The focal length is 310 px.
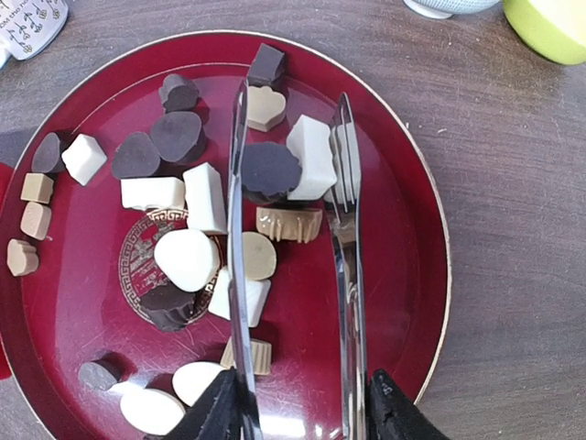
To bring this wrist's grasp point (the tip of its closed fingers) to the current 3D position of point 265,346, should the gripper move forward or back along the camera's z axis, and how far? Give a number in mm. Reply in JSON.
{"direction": "forward", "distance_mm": 52}

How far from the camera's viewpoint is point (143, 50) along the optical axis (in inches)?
6.95

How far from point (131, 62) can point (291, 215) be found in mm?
161

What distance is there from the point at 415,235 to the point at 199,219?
11.3 cm

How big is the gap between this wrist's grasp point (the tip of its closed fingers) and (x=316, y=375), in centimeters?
6.7

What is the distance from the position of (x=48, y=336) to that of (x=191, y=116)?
185 mm

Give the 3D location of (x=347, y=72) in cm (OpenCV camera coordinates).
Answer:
(2.8, -8.0, 15.8)

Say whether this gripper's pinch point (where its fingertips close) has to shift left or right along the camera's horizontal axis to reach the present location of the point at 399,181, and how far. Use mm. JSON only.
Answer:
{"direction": "right", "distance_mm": 55}

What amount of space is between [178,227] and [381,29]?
0.199 meters

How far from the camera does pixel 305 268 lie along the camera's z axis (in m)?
0.163

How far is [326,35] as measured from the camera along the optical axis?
0.199 m

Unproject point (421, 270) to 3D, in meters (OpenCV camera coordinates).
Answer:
(0.065, 0.028, 0.152)

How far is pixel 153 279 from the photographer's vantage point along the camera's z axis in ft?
0.543

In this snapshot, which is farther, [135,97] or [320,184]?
[135,97]

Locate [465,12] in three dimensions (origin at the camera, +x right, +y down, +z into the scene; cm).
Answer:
(12.0, -14.6, 16.5)

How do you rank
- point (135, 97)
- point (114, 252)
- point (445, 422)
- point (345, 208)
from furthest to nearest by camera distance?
point (135, 97) → point (114, 252) → point (445, 422) → point (345, 208)

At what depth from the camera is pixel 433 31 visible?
0.197 meters

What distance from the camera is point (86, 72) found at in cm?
21.1

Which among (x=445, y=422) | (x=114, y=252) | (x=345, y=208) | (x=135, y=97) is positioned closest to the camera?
(x=345, y=208)

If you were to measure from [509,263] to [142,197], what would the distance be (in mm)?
219

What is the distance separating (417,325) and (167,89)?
194 millimetres

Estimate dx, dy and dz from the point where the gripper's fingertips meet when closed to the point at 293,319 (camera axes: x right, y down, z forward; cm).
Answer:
(-0.4, -0.1, 6.6)

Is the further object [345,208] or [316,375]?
[316,375]

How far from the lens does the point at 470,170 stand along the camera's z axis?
172 millimetres

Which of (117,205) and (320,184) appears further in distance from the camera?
(117,205)

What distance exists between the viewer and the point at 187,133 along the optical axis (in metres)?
0.164

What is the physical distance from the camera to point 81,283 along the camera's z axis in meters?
0.169
